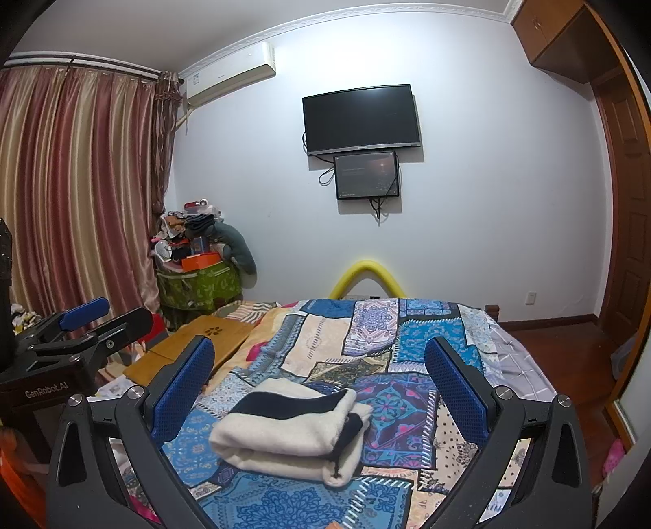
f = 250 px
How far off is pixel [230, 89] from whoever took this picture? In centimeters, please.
163.0 centimeters

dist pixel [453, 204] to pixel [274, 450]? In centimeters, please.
160.7 centimeters

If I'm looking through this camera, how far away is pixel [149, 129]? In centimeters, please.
156.4 centimeters

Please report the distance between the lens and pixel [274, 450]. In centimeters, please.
27.2 centimeters

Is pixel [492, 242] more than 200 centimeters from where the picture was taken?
no

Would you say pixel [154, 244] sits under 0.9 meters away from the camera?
no

